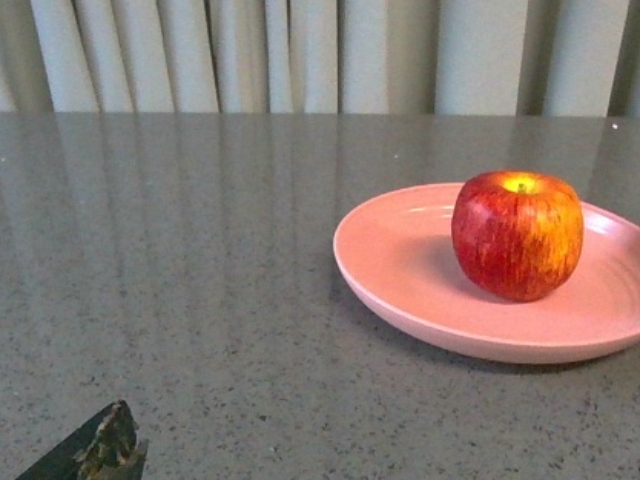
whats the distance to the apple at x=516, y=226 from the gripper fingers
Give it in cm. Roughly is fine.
23

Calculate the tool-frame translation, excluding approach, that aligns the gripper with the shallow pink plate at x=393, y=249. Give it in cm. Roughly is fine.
right by 3, down by 11

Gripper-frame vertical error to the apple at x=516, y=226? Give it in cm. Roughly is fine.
down by 6

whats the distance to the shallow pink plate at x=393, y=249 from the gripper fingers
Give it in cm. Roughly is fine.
30

